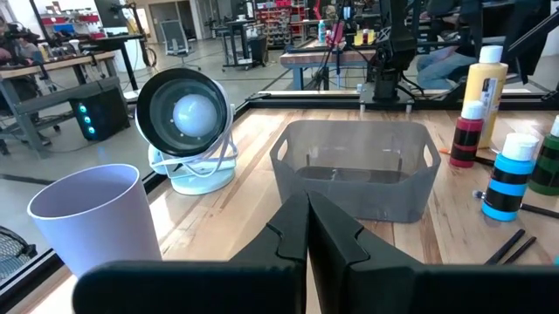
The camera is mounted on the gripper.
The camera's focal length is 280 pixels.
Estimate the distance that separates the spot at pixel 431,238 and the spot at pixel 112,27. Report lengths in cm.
Just about 387.8cm.
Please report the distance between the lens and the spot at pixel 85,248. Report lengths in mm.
The spot at pixel 85,248 sits about 201mm away.
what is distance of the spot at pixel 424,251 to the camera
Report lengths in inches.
The spot at pixel 424,251 sits about 11.7in away.
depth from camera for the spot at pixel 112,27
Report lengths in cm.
About 317.3cm from the camera.
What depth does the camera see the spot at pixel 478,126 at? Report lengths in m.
0.411m or so.
